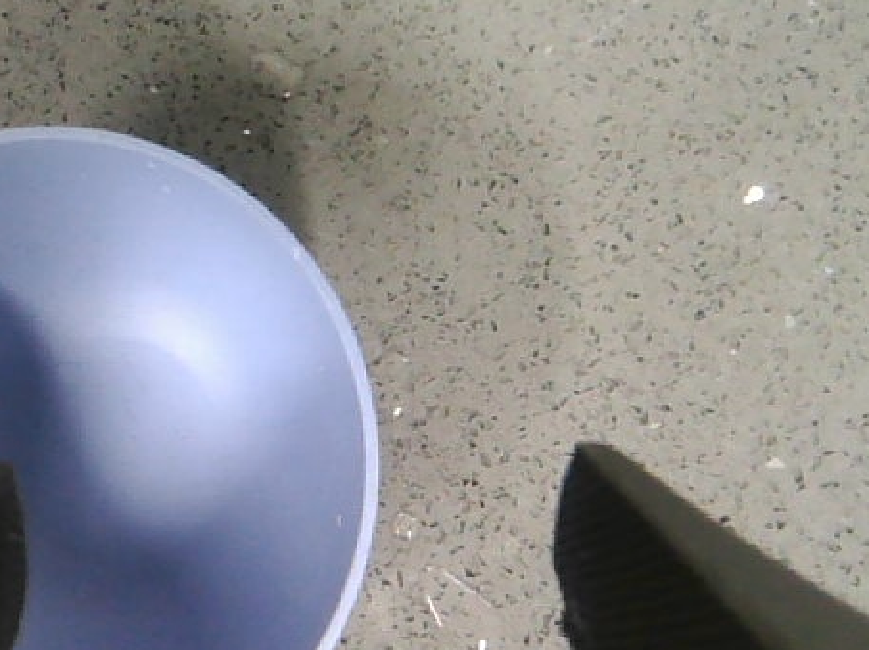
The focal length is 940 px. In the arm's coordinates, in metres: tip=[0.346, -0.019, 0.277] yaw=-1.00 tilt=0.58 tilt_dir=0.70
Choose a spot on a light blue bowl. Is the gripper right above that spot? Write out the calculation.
Light blue bowl: at (41, 443)
Where the gripper would land: (336, 501)
Error right in the picture ≈ -0.086 m
Error up in the picture ≈ 0.017 m
Picture right, in the arm's axes = (cos(yaw), sin(yaw)) = (cos(-1.00), sin(-1.00)) = (0.540, -0.841)
Picture up, in the arm's axes = (-sin(yaw), cos(yaw)) = (0.841, 0.540)
Move = error right × picture right + error up × picture up = -0.086 × (0.540, -0.841) + 0.017 × (0.841, 0.540) = (-0.032, 0.082) m
New position = tip + move = (0.346, -0.019) + (-0.032, 0.082) = (0.314, 0.063) m
Length of the move = √((-0.032)² + 0.082²) = 0.088 m
Lined up (within 0.02 m)? 0.088 ≥ 0.02, so no
